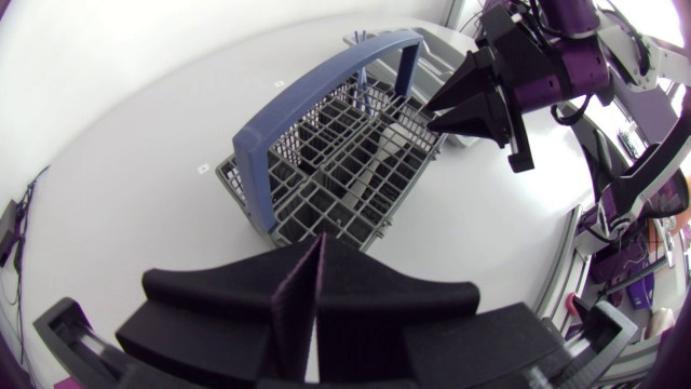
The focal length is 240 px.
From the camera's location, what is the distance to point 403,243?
0.304m

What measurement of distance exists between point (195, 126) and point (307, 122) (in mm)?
285

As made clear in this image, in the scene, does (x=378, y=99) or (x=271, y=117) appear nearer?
(x=271, y=117)

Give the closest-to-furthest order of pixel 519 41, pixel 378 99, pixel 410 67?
1. pixel 519 41
2. pixel 410 67
3. pixel 378 99

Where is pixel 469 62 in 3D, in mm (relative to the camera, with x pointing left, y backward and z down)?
(-134, -200, -114)

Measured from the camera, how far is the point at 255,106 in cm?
42.8

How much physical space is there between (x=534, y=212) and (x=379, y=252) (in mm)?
318

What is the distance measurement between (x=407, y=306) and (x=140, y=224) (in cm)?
40.0

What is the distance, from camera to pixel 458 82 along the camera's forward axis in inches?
8.41

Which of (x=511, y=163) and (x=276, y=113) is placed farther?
(x=511, y=163)

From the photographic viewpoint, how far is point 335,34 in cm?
62.0

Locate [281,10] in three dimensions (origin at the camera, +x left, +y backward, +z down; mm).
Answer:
(162, -600, -497)

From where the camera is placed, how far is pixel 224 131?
1.281ft

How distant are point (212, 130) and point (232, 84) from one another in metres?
0.135

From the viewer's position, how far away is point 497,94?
0.169 meters

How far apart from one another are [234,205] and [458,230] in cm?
31.9

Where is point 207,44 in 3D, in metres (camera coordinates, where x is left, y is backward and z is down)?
(0.348, -0.533, -0.358)

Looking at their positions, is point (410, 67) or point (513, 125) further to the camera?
point (410, 67)

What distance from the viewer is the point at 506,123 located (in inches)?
6.37

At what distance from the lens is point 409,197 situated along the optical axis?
34.4cm

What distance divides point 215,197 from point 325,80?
0.267 metres

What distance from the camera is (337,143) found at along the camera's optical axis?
22.5 cm

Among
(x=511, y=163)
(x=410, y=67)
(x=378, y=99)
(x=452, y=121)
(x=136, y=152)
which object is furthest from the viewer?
(x=136, y=152)
